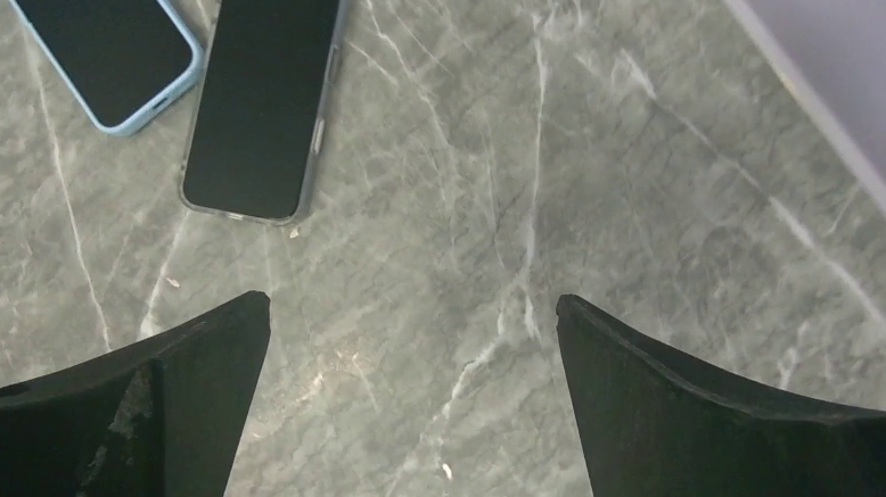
The phone case @ (x=183, y=83) lies at roughly 11 inches from the camera.
Relative to the jaws, the side-to-side position of the phone case @ (x=183, y=83) is 5 inches left.
